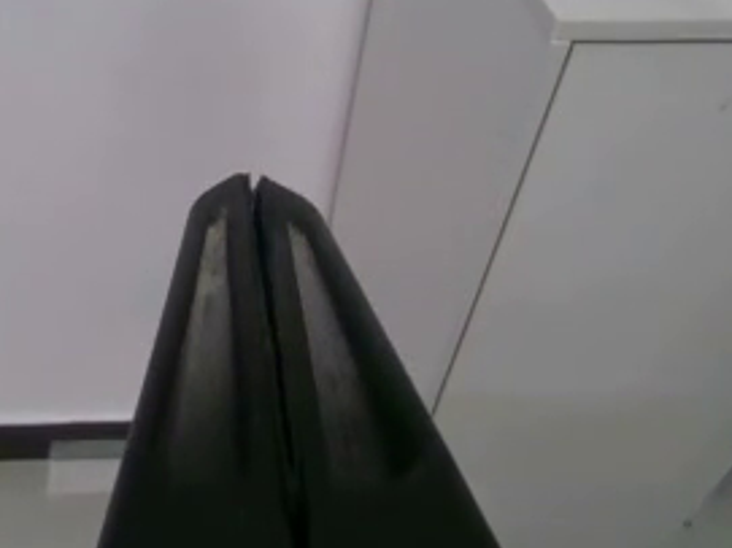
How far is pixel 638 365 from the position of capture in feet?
1.661

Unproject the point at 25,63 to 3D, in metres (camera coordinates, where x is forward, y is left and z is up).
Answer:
(0.565, 0.230, 0.143)

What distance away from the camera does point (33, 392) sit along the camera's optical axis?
2.718 ft

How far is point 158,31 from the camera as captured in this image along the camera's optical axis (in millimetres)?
572

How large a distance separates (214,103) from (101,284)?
211 mm

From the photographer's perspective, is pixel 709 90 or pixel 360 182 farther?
pixel 360 182

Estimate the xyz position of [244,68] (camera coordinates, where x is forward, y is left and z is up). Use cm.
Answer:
(60.8, 8.5, 14.3)

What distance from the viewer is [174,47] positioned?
0.583 m

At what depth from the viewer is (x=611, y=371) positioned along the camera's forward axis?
1.656 feet

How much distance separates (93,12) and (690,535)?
68.3 centimetres

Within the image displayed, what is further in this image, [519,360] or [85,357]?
[85,357]

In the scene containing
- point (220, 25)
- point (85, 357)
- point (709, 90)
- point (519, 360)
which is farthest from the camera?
point (85, 357)

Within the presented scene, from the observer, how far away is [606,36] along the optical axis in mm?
341

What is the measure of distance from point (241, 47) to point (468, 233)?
0.246 m

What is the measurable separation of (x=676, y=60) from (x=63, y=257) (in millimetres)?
507

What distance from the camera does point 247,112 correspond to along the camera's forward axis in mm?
636

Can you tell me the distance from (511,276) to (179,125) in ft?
1.012

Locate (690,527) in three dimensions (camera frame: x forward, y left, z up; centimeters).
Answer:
(86.9, -28.0, -22.6)

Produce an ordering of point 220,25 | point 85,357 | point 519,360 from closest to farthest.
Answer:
point 519,360 → point 220,25 → point 85,357

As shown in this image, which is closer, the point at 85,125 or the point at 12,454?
the point at 85,125

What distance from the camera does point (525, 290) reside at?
43.2 cm

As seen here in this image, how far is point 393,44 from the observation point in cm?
53.6

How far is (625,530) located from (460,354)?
290 millimetres
